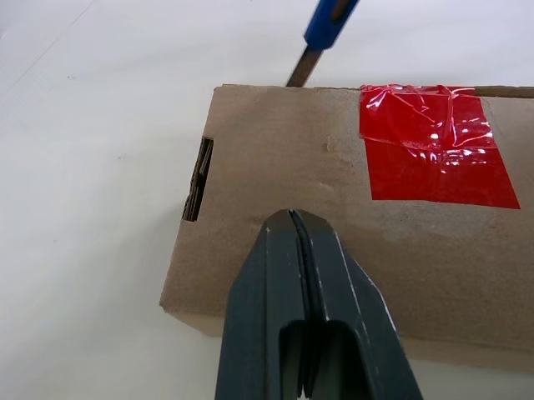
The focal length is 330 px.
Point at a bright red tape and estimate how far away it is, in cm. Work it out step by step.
Position in the image: (430, 147)
Endpoints: (365, 140), (497, 148)
Span in pixels = √((497 − 365)² + (148 − 140)²) = 132 px
True span ≈ 4.5 cm
Distance from the camera = focal length × true span ÷ span in pixels = 330 × 4.5 ÷ 132 = 11.2 cm
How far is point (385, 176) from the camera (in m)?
0.107
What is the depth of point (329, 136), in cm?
11.7
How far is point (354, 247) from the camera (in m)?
0.095
